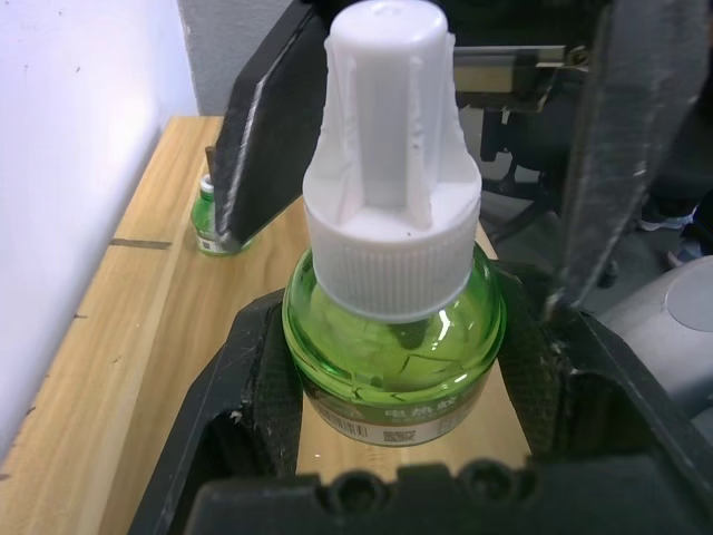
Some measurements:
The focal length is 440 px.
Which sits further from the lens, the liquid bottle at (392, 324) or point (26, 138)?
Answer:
Point (26, 138).
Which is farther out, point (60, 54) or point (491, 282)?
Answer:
Point (60, 54).
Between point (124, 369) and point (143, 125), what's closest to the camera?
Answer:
Point (124, 369).
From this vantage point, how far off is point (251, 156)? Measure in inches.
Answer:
2.9 in.
